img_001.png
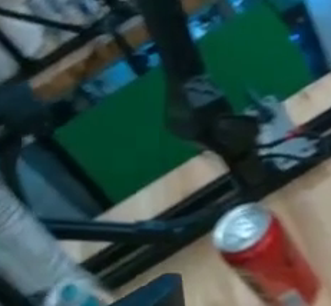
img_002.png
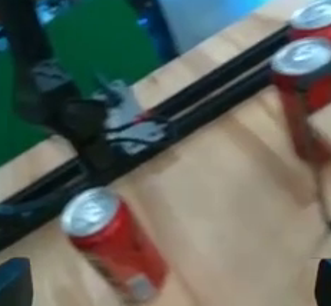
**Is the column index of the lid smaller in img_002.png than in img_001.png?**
yes

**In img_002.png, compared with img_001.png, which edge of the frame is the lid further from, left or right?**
right

